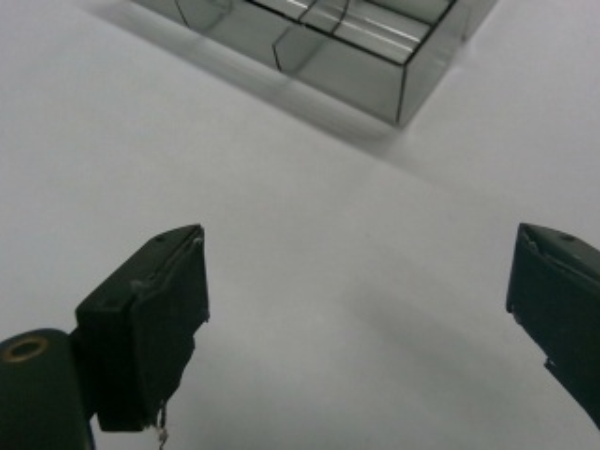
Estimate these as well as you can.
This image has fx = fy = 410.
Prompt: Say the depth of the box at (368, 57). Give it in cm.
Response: 14.1cm

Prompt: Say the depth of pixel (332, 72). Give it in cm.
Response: 16.4cm

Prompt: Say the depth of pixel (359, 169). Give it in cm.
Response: 17.4cm

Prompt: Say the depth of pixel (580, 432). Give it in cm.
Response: 12.6cm

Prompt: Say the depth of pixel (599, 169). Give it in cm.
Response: 15.9cm

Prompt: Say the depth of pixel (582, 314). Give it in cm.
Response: 7.0cm

